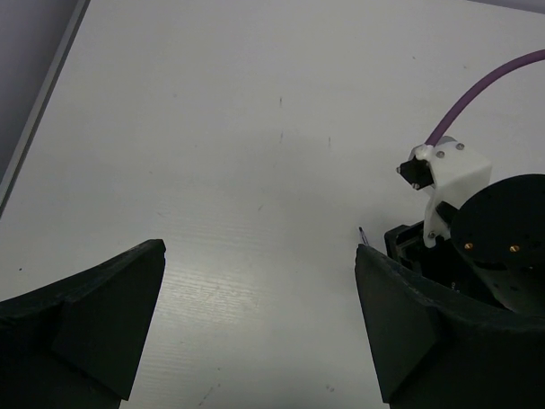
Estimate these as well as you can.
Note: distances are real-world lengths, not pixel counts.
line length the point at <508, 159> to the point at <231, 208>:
38.8 centimetres
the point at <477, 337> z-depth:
6.0 centimetres
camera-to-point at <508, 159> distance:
48.5 centimetres
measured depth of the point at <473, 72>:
53.5 centimetres
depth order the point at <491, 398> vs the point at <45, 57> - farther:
the point at <45, 57>
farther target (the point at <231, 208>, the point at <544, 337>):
the point at <231, 208>
